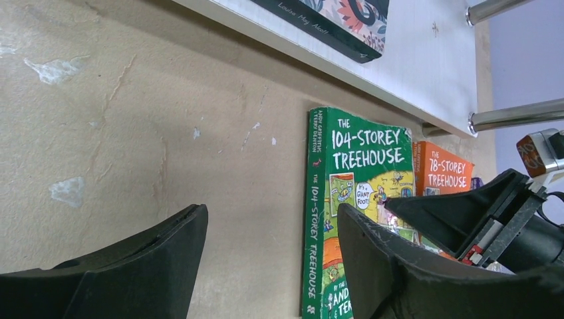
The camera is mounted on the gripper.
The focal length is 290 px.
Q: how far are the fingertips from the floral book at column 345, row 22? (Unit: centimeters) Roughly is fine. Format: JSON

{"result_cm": 14}

